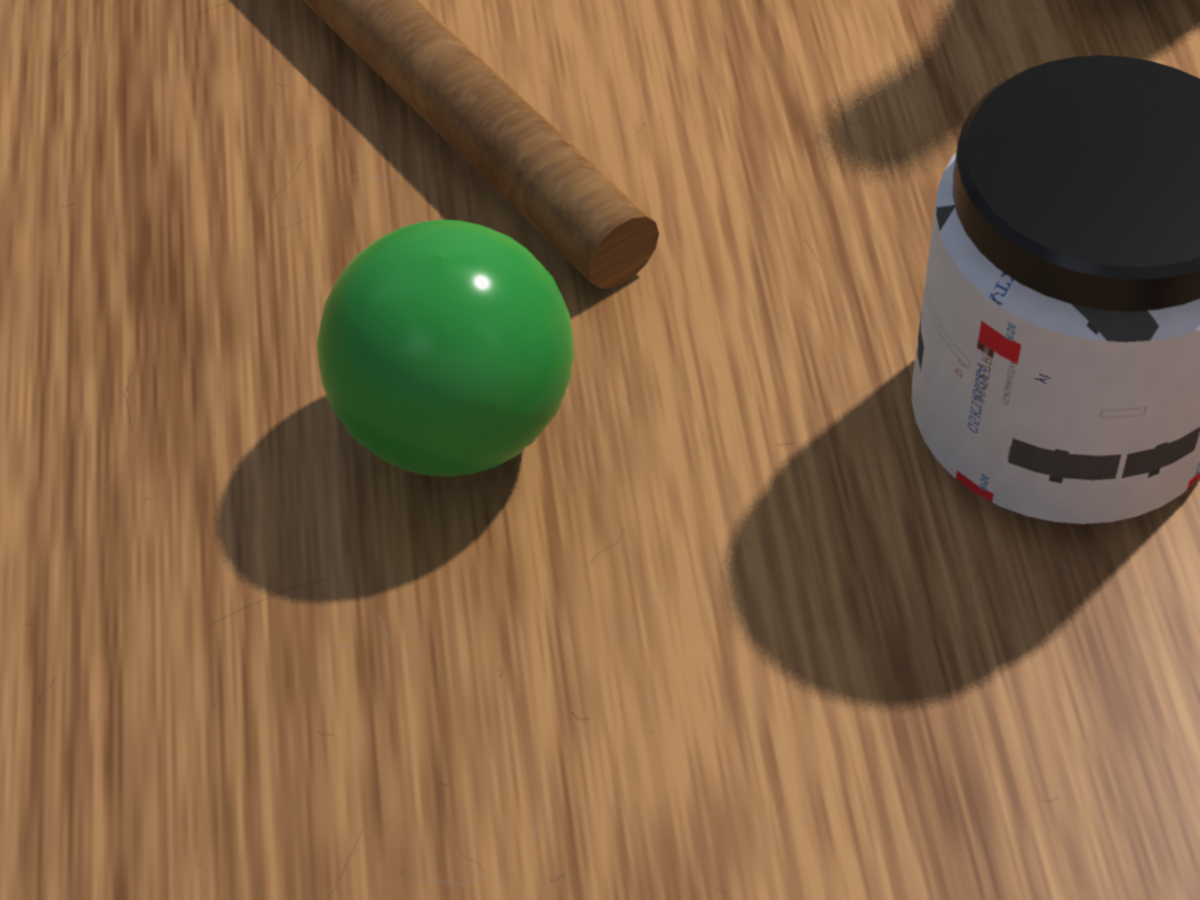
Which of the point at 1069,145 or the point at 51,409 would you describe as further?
the point at 51,409

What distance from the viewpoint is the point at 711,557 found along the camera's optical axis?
0.602 metres

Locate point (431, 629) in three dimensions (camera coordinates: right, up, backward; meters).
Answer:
(-0.043, -0.046, -0.590)

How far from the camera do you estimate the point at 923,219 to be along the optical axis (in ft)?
2.220

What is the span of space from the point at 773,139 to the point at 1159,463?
0.174 meters

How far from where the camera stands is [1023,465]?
587mm

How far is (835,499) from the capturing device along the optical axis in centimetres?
61.3

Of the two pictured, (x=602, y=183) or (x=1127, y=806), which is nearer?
(x=1127, y=806)

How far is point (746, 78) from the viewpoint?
71.6 centimetres

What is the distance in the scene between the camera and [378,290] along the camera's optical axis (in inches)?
22.75

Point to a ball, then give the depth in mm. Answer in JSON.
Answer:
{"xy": [445, 348], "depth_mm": 571}

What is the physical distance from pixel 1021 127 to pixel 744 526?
126 millimetres

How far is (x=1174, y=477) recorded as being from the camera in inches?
23.39

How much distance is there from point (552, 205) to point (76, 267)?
14.0cm

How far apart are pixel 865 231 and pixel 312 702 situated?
218mm

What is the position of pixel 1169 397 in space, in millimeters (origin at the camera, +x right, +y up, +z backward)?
(138, 13, -563)

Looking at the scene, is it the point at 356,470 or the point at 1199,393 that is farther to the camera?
the point at 356,470

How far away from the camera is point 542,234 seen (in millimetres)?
664
